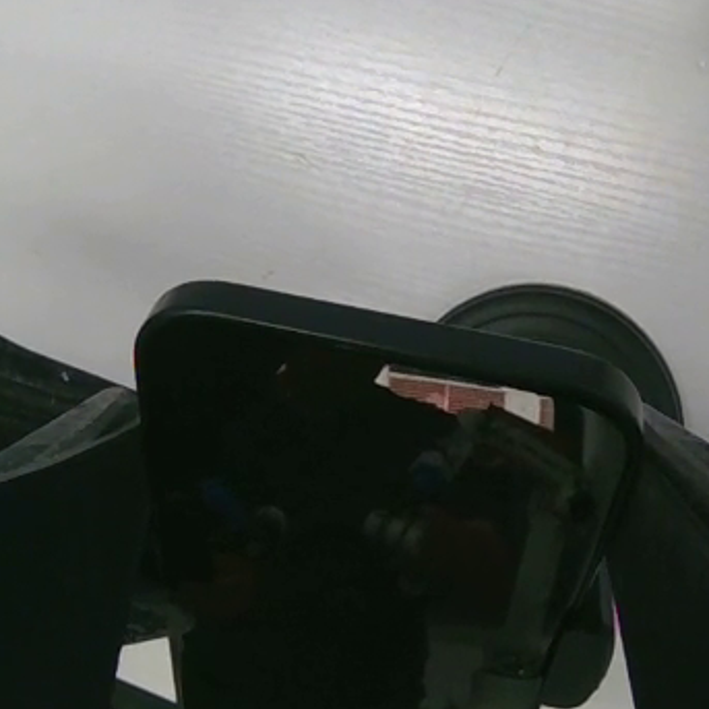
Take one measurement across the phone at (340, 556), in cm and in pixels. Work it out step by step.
Real span ≈ 6.6 cm
Endpoints: (154, 520), (572, 601)
Span in pixels = √((572 - 154)² + (601 - 520)²) = 426 px
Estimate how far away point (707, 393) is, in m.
0.342
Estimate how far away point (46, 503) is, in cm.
10.1
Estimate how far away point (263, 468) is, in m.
0.130
